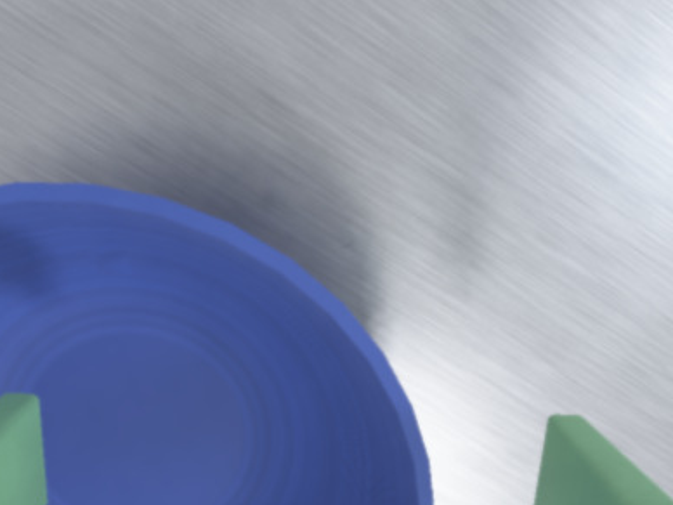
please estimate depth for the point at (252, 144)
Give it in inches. 5.6
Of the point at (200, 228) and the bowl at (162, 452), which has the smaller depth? point at (200, 228)
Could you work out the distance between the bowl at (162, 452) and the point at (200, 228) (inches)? 3.1
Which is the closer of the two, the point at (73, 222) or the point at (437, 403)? point at (73, 222)
